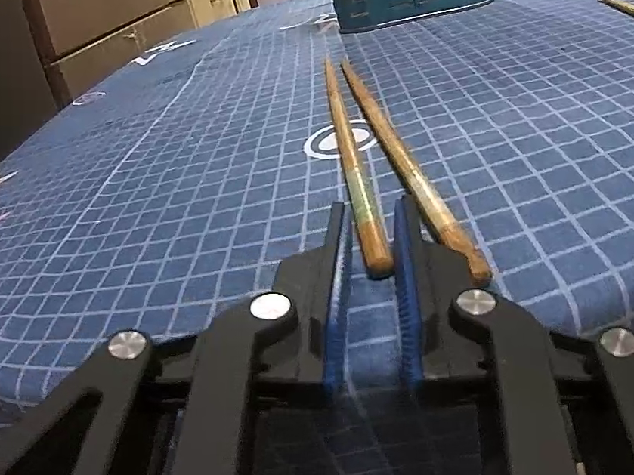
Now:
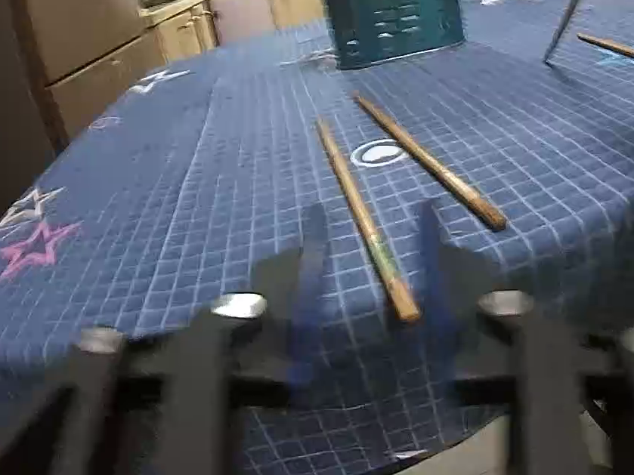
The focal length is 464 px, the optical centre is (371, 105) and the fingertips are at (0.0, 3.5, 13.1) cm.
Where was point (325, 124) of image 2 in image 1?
[296, 98]
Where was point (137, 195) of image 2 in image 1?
[71, 181]
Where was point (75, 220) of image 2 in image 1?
[6, 209]
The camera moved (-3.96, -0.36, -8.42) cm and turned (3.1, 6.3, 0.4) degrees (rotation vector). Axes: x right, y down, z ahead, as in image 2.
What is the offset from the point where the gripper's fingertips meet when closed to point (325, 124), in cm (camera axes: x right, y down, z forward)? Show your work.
In image 1: (296, 98)
Lens distortion: small
Without the rotation = (296, 98) rotated by (-3.1, -6.3, -0.4) degrees = (242, 124)
Parallax in x = 242 − 325 = -83 px
Pixels from centre = 242 − 371 = -129 px
Depth = (focal length × move right − pixels from centre × move ahead) / parallax = (464 × (-3.96) − (-129) × (-8.42)) / (-83) = (-1837.44 − 1086.18) / (-83) = -2923.62 / (-83) = 35.2 cm
Right of the camera = (x − centre x) × depth / focal length = (325 − 371) × 35.2 / 464 = -3.5 cm
Down from the camera = (y − centre y) × depth / focal length = (124 − 105) × 35.2 / 464 = 1.4 cm
Offset = (right, down, depth) − fingertips = (-3.5, 1.4, 35.2) − (0.0, 3.5, 13.1) = (-3.5, -2.1, 22.1) cm
Would the fingertips close on that exact spot? no
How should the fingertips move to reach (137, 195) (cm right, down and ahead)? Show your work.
In image 1: (71, 181)
Lens distortion: too large to triangulate
Depth ≈ 29.3 cm
Right of the camera ≈ -16.5 cm
Down from the camera ≈ 6.3 cm
Offset = (right, down, depth) − fingertips = (-16.5, 6.3, 29.3) − (0.0, 3.5, 13.1) = (-16.5, 2.8, 16.2) cm
Would the fingertips close on that exact spot? no
